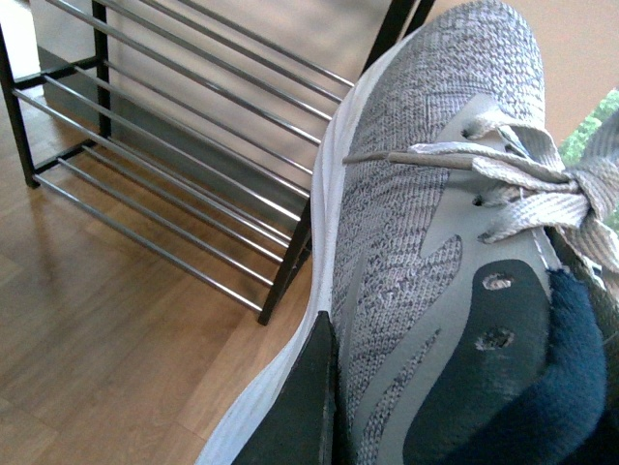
Find the depth of the spot at (381, 333). Measure in mm.

The depth of the spot at (381, 333) is 77 millimeters.

The spot at (397, 86) — depth? Measure in mm.

From where the picture was taken, the spot at (397, 86) is about 133 millimeters away.

What's the depth to the spot at (372, 172)? Measure in mm.

The distance between the lens and the spot at (372, 172) is 113 millimeters.

How far into the scene is the spot at (44, 369), counting from the camera? Measure in mm.

In camera coordinates, the spot at (44, 369) has a depth of 519 millimeters.

